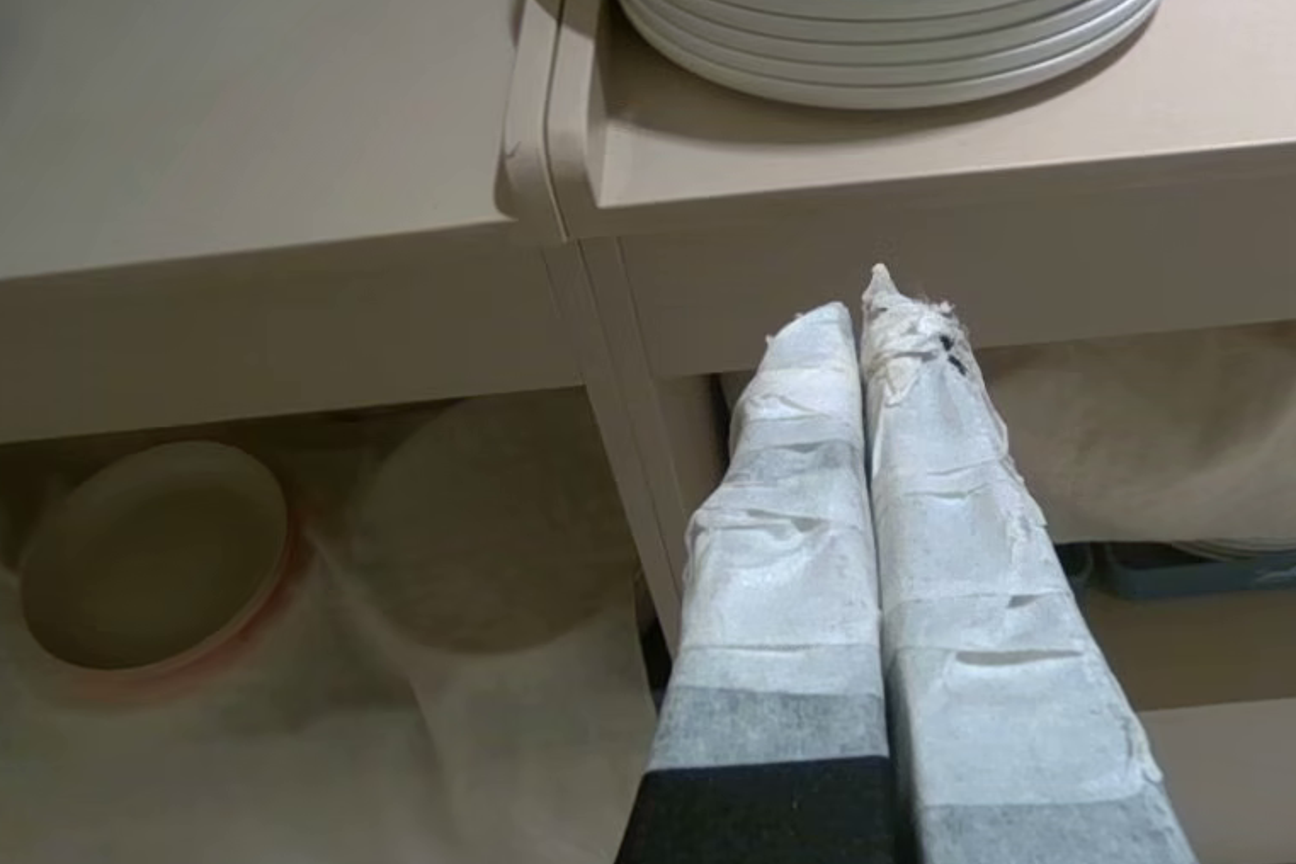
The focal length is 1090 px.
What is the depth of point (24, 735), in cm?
74.7
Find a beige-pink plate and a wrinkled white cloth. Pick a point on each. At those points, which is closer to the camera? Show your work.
Beige-pink plate: pixel (160, 558), depth: about 81.4 cm
Wrinkled white cloth: pixel (184, 796), depth: about 74.0 cm
Comparison: 74.0 < 81.4
Closer: wrinkled white cloth
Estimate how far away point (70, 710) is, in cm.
74.4
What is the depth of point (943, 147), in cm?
39.0
